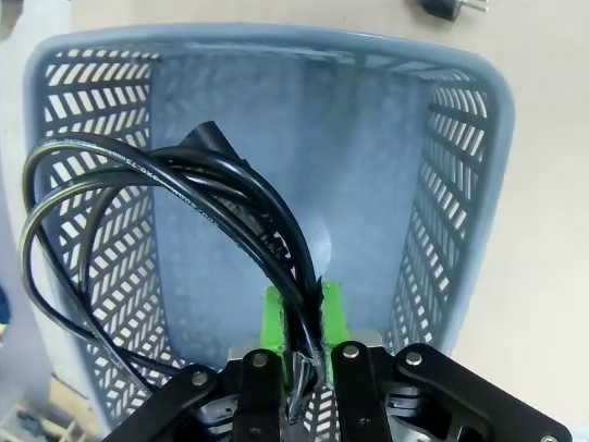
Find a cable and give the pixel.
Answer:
[172, 177]

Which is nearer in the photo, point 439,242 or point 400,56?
point 400,56

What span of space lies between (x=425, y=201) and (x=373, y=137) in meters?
0.057

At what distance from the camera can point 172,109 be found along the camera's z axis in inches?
10.93

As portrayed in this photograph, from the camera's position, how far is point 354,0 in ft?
0.764

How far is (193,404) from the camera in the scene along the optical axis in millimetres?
92

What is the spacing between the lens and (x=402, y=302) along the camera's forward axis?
0.287m

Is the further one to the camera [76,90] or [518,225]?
[518,225]

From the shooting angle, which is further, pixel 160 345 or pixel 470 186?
pixel 160 345

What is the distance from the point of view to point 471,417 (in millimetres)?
82

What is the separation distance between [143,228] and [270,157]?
11.6 centimetres

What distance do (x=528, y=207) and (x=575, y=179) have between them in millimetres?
47

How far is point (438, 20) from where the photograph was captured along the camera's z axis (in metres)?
0.228

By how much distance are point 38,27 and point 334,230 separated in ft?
4.556

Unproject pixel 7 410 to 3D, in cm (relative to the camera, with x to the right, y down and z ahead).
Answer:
(-190.0, 124.6, 187.8)

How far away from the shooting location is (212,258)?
0.322 metres

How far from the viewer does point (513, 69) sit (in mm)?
231

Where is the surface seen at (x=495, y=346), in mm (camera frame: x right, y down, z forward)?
(186, 118, 321)
